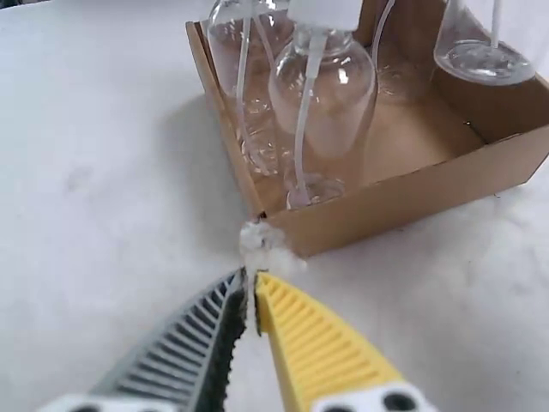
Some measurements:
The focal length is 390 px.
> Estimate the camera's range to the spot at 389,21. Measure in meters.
Approximately 0.278 meters
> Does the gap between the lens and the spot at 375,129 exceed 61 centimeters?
No
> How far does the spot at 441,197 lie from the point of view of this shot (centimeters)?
Approximately 19.8 centimeters
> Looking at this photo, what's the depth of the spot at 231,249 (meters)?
Approximately 0.208 meters
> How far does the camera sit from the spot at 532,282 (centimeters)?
Approximately 18.4 centimeters
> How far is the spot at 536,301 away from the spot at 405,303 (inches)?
Approximately 2.3 inches
